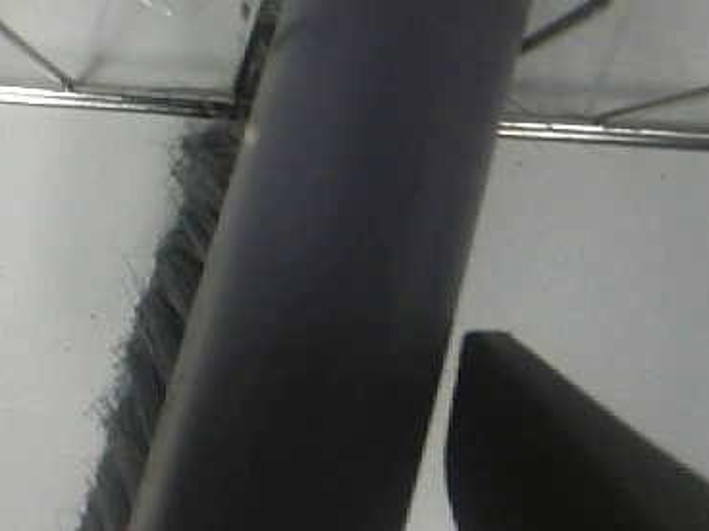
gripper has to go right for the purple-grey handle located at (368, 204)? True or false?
True.

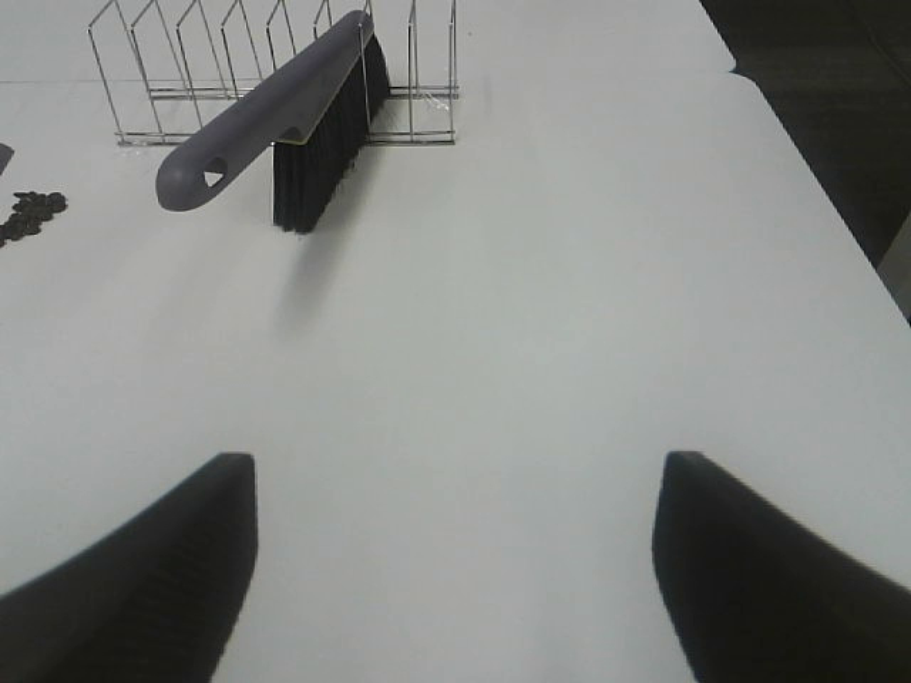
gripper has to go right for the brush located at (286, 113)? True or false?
False.

